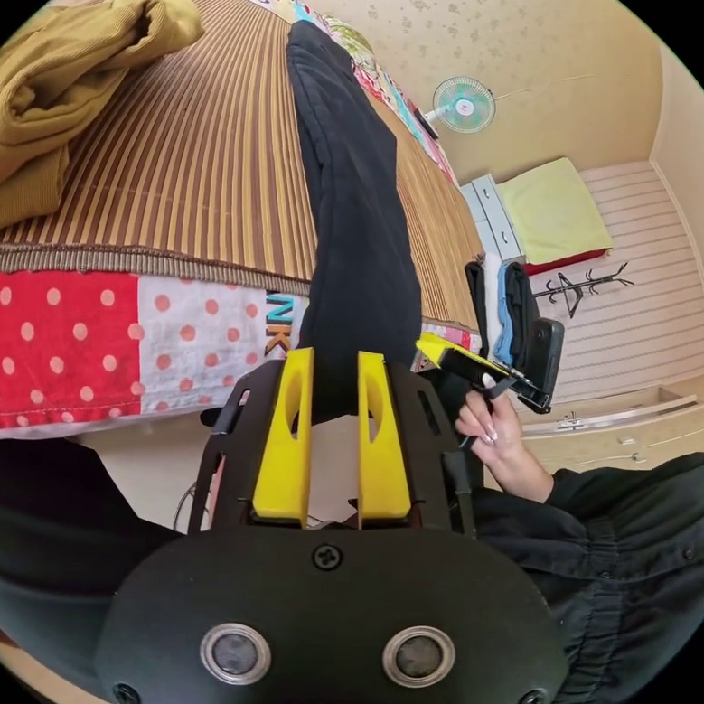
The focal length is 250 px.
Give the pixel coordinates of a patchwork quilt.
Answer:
[82, 349]

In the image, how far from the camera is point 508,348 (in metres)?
1.17

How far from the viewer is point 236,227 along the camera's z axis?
0.24m

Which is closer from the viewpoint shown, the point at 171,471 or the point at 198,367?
the point at 198,367

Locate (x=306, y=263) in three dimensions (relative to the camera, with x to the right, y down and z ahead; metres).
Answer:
(-0.059, -0.118, 0.324)

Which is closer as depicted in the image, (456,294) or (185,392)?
(185,392)

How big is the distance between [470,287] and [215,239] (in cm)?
125.1

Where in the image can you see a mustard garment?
[36, 105]

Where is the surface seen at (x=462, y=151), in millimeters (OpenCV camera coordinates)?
(1317, -2361, 2304)

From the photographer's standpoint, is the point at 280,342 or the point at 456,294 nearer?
the point at 280,342

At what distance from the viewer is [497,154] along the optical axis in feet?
7.62

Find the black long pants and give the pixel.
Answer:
(353, 214)

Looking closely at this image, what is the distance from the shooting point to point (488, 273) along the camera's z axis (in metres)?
1.19

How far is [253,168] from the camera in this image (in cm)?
27.8

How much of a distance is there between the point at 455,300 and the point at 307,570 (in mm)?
985

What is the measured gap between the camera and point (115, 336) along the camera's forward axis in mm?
154

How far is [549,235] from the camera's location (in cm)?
257.9

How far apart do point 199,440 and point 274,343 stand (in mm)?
1077

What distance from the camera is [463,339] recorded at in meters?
0.93

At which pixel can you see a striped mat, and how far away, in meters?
(201, 169), 0.217 meters

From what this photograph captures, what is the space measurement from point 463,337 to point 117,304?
1.00m

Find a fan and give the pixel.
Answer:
(462, 103)
